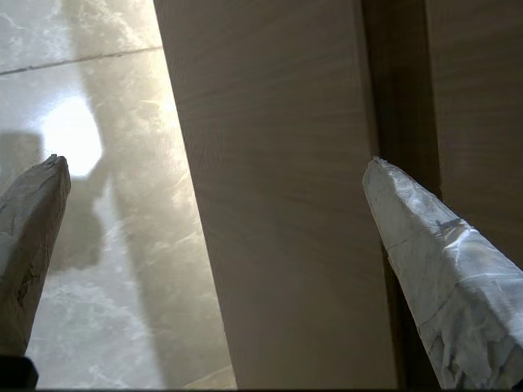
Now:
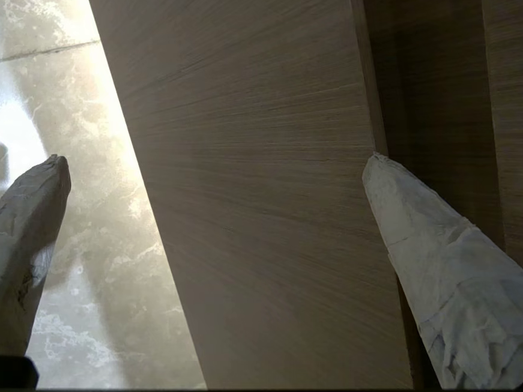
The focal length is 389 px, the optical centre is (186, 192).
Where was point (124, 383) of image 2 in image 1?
[155, 358]
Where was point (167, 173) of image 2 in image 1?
[212, 167]
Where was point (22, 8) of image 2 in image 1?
[93, 16]
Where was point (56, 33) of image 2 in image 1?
[120, 39]
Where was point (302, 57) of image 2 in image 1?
[321, 85]
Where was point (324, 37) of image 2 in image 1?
[336, 72]
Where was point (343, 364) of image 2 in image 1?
[341, 320]
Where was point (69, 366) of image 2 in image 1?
[108, 335]
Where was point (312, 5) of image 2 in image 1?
[329, 49]
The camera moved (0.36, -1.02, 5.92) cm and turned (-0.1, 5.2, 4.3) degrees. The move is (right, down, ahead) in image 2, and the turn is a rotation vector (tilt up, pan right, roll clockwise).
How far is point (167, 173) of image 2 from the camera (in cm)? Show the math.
Match in image 1: (212, 167)
Lens distortion: small
Without the rotation = (212, 167) rotated by (0.1, -5.2, -4.3) degrees = (175, 166)
Disparity in x = 175 − 167 = 8 px, too small to triangulate
Depth ≈ 29.4 cm
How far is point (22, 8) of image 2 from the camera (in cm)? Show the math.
Match in image 1: (93, 16)
Lens distortion: small
Without the rotation = (93, 16) rotated by (0.1, -5.2, -4.3) degrees = (41, 19)
Disparity in x = 41 − 22 = 19 px
Pixels from centre = 41 − 186 = -145 px
Depth = (focal length × move right − pixels from centre × move ahead) ÷ disparity = (389 × 0.36 − (-145) × 5.92) ÷ 19 = (140.04 − (-858.4)) ÷ 19 = 998.44 ÷ 19 = 52.5 cm
